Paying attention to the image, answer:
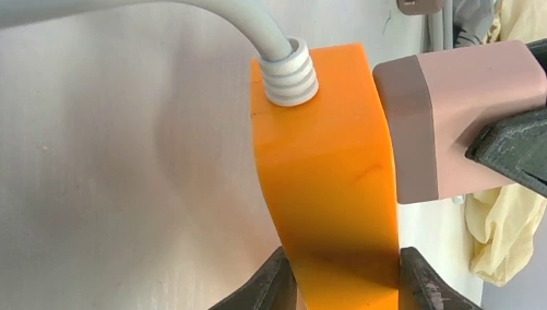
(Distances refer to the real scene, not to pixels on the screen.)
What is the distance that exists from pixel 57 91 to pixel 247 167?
73mm

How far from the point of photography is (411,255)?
0.415ft

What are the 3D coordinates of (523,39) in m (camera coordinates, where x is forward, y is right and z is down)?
(0.424, 0.236, -0.110)

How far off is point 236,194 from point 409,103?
3.13 inches

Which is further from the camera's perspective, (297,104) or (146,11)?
(146,11)

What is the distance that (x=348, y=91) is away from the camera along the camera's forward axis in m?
0.113

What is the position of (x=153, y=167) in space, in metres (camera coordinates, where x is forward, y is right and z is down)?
(0.147, -0.035, 0.004)

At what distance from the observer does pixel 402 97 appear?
0.122 metres

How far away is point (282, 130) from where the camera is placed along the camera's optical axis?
0.358 feet

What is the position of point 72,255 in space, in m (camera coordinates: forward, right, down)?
(0.128, -0.050, 0.026)

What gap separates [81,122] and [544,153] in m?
0.121

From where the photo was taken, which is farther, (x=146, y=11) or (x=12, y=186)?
(x=146, y=11)

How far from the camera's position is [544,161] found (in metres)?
0.119

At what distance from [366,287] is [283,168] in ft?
0.167

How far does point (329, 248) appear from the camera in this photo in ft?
0.400

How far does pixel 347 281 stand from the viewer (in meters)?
0.131

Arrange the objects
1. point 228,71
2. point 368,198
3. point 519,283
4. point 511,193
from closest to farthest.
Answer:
1. point 368,198
2. point 228,71
3. point 511,193
4. point 519,283

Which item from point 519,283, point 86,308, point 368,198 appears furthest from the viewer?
point 519,283

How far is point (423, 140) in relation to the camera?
4.83 inches

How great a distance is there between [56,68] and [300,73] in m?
0.059

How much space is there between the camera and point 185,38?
154mm

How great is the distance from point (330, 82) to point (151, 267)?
7.9 cm

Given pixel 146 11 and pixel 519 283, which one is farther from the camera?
pixel 519 283
